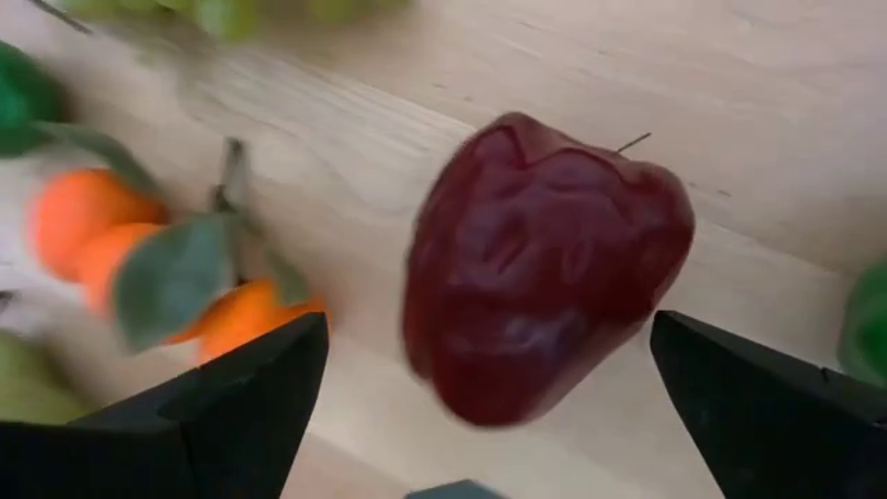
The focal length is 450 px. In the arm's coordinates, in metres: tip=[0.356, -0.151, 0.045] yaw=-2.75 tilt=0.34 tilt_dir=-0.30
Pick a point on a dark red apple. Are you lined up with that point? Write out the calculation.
Dark red apple: at (546, 264)
Spot straight below the gripper: (488, 328)
Gap right in the image ≈ 0.014 m
Gap up in the image ≈ 0.018 m
Image right, in the arm's axes = (cos(yaw), sin(yaw)) = (cos(-2.75), sin(-2.75)) = (-0.924, -0.382)
Image up, in the arm's axes = (-sin(yaw), cos(yaw)) = (0.382, -0.924)
Move = gap right × image right + gap up × image up = 0.014 × (-0.924, -0.382) + 0.018 × (0.382, -0.924) = (-0.006, -0.022) m
New position = tip + move = (0.356, -0.151) + (-0.006, -0.022) = (0.350, -0.173) m
Length of the move = √((-0.006)² + (-0.022)²) = 0.023 m
Lined up (within 0.02 m)? 0.023 ≥ 0.02, so no
